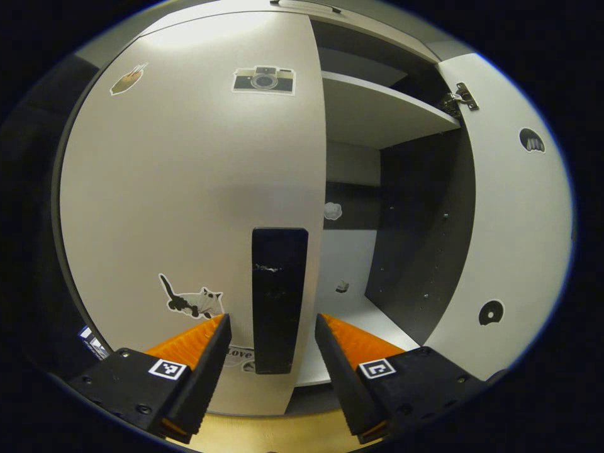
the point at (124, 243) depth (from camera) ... 11.3 centimetres
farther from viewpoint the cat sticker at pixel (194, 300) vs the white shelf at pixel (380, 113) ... the white shelf
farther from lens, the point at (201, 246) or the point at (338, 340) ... the point at (201, 246)
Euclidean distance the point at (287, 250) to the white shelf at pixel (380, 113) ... 28.5 centimetres
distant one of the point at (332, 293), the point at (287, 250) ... the point at (332, 293)
